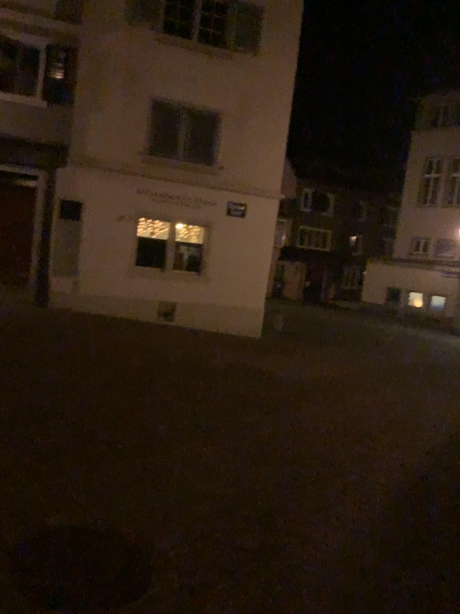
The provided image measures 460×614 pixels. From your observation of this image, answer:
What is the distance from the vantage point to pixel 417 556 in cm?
341

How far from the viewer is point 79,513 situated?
3.11 metres

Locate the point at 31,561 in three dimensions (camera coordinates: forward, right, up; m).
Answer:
(2.59, -1.00, -1.32)

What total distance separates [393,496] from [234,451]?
141 centimetres

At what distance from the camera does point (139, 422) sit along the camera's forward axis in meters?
4.88

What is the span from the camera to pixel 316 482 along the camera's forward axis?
14.3ft

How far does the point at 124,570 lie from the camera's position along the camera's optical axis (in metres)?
2.66

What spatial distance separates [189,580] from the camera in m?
2.70

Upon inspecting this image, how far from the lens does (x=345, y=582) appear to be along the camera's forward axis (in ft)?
9.80

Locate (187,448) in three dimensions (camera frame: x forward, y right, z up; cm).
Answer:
(450, -37, -130)

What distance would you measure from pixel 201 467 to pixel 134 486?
721 millimetres

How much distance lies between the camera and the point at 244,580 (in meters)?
2.79

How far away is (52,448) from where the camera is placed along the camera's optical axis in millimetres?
3953

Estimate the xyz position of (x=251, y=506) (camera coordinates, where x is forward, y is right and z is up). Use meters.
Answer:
(3.69, 0.16, -1.48)
